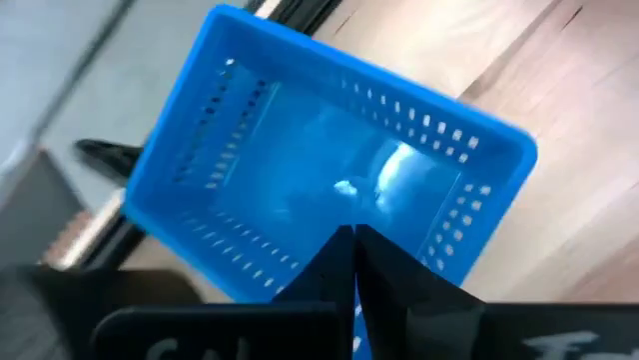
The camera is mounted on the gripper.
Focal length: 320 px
camera range to pixel (360, 30) - 19.1 centimeters
pixel (584, 64) z-depth - 16.0 centimeters
dist pixel (360, 30) to pixel (315, 208) - 10.8 centimeters
